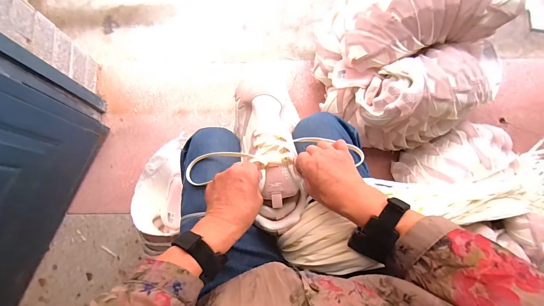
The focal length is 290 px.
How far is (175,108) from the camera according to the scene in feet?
3.085

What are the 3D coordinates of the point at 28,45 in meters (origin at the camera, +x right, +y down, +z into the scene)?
(-0.581, -0.256, 0.690)

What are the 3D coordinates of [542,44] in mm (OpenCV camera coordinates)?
(971, -388, 1036)

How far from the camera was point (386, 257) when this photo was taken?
13.49 inches

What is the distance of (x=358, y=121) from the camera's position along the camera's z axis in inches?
31.15

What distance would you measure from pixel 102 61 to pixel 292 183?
36.81 inches

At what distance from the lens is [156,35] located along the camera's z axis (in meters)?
1.064

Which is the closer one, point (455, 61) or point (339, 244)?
point (339, 244)

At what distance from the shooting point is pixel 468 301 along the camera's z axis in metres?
0.255

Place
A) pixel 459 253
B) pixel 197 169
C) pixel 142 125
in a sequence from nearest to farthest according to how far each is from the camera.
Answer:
pixel 459 253, pixel 197 169, pixel 142 125

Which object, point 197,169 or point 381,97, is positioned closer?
point 197,169

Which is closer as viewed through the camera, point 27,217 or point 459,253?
point 459,253

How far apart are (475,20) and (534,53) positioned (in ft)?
1.889

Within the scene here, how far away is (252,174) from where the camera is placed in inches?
14.90

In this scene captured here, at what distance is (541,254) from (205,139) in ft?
2.823

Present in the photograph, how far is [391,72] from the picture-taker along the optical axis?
0.650 m

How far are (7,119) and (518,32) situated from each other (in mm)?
1537

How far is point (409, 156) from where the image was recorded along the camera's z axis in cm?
85.4

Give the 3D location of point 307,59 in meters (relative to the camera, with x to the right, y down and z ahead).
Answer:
(0.125, -0.329, 1.014)

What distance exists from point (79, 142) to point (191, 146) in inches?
19.71

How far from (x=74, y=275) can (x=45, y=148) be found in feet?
1.292

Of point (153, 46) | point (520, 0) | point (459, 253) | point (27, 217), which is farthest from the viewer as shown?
point (153, 46)

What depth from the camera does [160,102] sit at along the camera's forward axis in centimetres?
94.5
